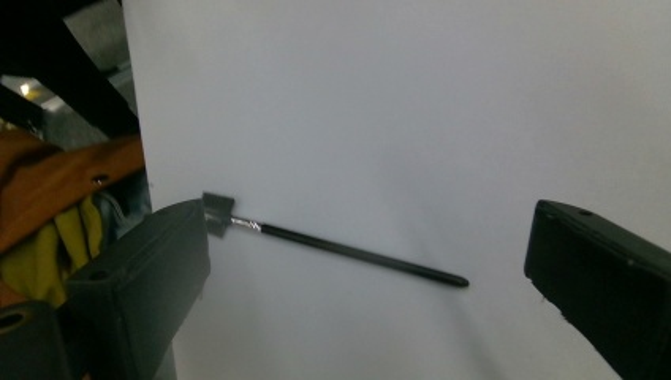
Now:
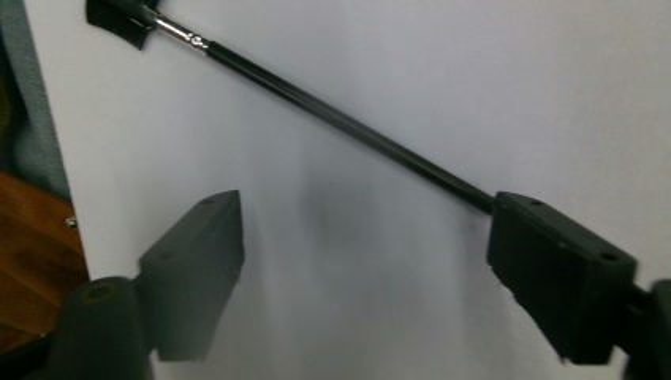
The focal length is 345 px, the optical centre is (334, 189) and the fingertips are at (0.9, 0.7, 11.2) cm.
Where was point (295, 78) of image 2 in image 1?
[324, 236]
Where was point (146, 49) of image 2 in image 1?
[224, 238]
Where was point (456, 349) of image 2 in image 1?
out of view
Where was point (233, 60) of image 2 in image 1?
[278, 231]
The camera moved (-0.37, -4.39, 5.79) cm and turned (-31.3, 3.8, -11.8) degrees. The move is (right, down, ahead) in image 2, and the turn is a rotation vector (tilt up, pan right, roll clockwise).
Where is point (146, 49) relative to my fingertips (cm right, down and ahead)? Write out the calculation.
In image 1: (224, 238)
Lens distortion: small
Corrected for the turn = (224, 238) rotated by (31.3, -3.8, 11.8) degrees = (198, 10)
Shift in x = 198 - 146 = 52 px
Pixels from centre = 198 - 334 = -136 px
Depth = (focal length * move right - pixels from centre * move ahead) / shift = (345 * (-0.37) - (-136) * 5.79) / 52 = (-127.65 - (-787.44)) / 52 = 659.79 / 52 = 12.7 cm
Right of the camera = (x - centre x) * depth / focal length = (146 - 334) * 12.7 / 345 = -6.9 cm
Down from the camera = (y - centre y) * depth / focal length = (49 - 189) * 12.7 / 345 = -5.2 cm
From the fingertips = (right, down, depth) - fingertips = (-6.9, -5.2, 12.7) - (0.9, 0.7, 11.2) = (-7.8, -5.9, 1.5) cm
If I closed now, would that point be between the fingertips? no
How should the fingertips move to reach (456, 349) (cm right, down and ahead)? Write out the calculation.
In image 1: out of view, so can't triangulate
Depth by eye ~ 12.4 cm
Right of the camera = (x - centre x) * depth / focal length = (456 - 334) * 12.4 / 345 = 4.4 cm
Down from the camera = (y - centre y) * depth / focal length = (349 - 189) * 12.4 / 345 = 5.8 cm
From the fingertips = (right, down, depth) - fingertips = (4.4, 5.8, 12.4) - (0.9, 0.7, 11.2) = (3.5, 5.1, 1.2) cm
If I closed now, would that point be between the fingertips? no
